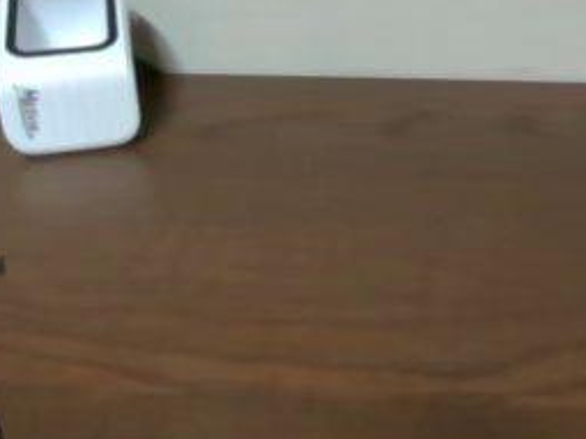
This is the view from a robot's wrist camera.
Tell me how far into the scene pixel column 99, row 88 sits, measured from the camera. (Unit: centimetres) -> 49 centimetres
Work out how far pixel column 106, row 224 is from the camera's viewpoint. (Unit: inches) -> 17 inches
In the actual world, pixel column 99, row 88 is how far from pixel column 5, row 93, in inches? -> 2 inches
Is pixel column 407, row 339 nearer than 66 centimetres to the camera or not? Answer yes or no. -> yes
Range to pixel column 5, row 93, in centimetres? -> 48 centimetres
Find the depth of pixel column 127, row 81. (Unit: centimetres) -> 49 centimetres
